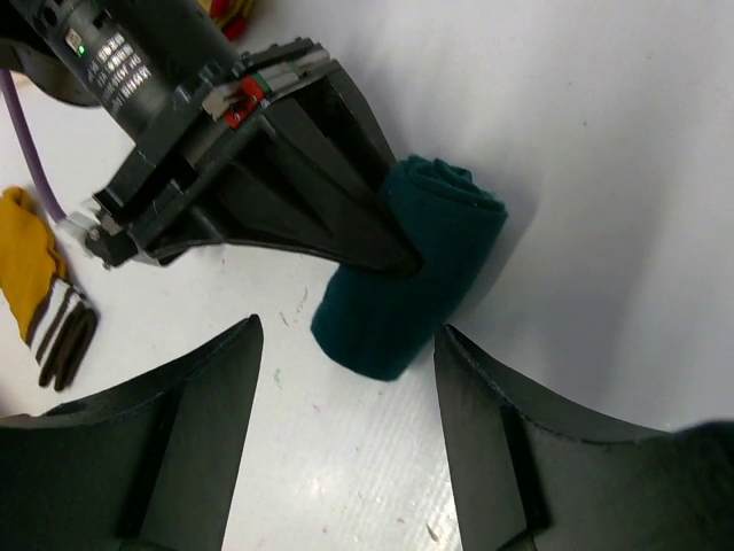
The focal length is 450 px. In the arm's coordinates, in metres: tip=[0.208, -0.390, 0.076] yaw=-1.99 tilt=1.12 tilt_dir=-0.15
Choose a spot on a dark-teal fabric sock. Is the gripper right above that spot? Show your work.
Dark-teal fabric sock: pixel (373, 321)
Going straight down, the gripper lands at: (399, 337)
Offset right in the image: about -0.009 m
Offset up in the image: about 0.006 m
Image right, in the arm's axes = (cos(yaw), sin(yaw)) = (cos(-1.99), sin(-1.99)) = (-0.407, -0.913)
Image up, in the arm's axes = (-sin(yaw), cos(yaw)) = (0.913, -0.407)
Move = offset right * image right + offset up * image up = -0.009 * (-0.407, -0.913) + 0.006 * (0.913, -0.407) = (0.009, 0.006) m
New position = tip + move = (0.208, -0.390) + (0.009, 0.006) = (0.217, -0.384) m
Length of the move = sqrt(0.009^2 + 0.006^2) = 0.011 m
Lined up (within 0.02 m)? 0.011 < 0.02, so yes
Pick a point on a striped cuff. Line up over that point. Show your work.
Striped cuff: pixel (64, 320)
Going straight down, the gripper lands at: (399, 337)
Offset right in the image: about -0.284 m
Offset up in the image: about 0.015 m
Image right, in the arm's axes = (cos(yaw), sin(yaw)) = (cos(-1.99), sin(-1.99)) = (-0.407, -0.913)
Image up, in the arm's axes = (-sin(yaw), cos(yaw)) = (0.913, -0.407)
Move = offset right * image right + offset up * image up = -0.284 * (-0.407, -0.913) + 0.015 * (0.913, -0.407) = (0.129, 0.253) m
New position = tip + move = (0.208, -0.390) + (0.129, 0.253) = (0.337, -0.137) m
Length of the move = sqrt(0.129^2 + 0.253^2) = 0.284 m
Lined up already (within 0.02 m)? 0.284 >= 0.02, so no
